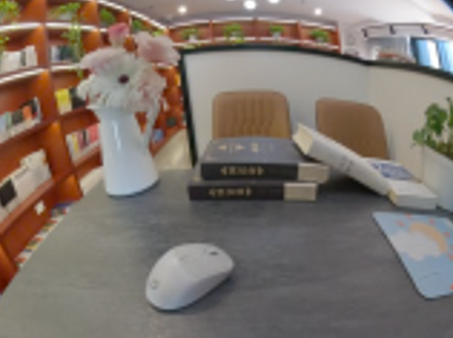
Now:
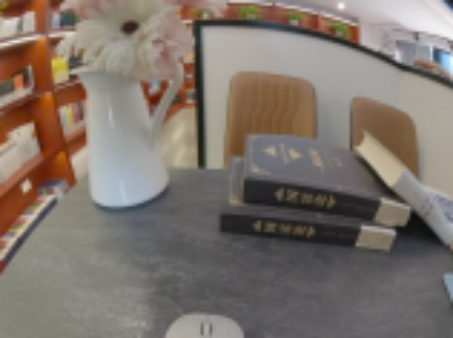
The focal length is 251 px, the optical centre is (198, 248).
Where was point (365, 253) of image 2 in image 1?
[294, 203]
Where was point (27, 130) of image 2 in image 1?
[38, 156]
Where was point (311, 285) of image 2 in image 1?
[245, 220]
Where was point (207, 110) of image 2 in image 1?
[197, 129]
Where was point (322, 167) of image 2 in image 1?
[257, 151]
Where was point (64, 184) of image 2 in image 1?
[74, 204]
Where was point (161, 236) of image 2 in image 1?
[152, 206]
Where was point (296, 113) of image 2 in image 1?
[272, 122]
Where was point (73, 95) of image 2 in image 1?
[77, 124]
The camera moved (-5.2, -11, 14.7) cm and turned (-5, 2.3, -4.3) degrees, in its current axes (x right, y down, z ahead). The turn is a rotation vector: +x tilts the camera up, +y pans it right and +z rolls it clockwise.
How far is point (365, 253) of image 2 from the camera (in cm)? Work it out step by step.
Same point in image 1: (294, 203)
Lens distortion: too large to triangulate
Estimated depth ≈ 26.4 cm
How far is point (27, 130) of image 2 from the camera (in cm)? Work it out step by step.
Same point in image 1: (38, 156)
Lens distortion: too large to triangulate
Estimated depth ≈ 115.7 cm
